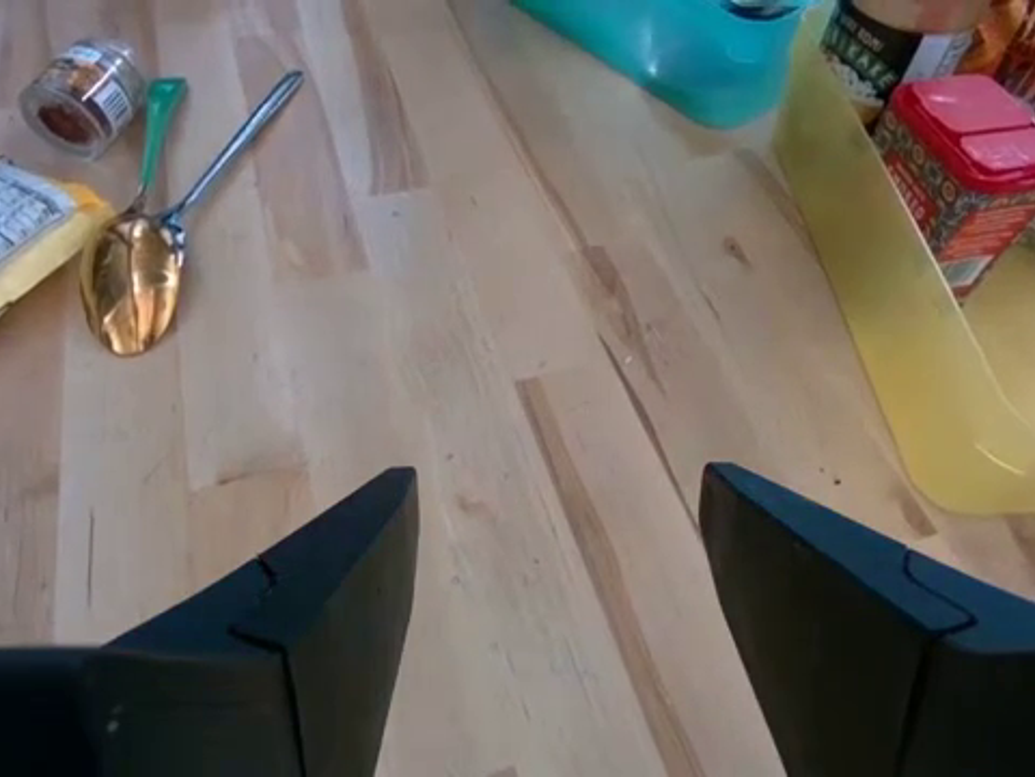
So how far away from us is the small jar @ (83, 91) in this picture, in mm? About 343mm.
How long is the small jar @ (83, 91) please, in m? About 0.064m.
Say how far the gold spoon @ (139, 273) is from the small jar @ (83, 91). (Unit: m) About 0.113m.
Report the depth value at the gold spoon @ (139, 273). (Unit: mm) About 305mm.
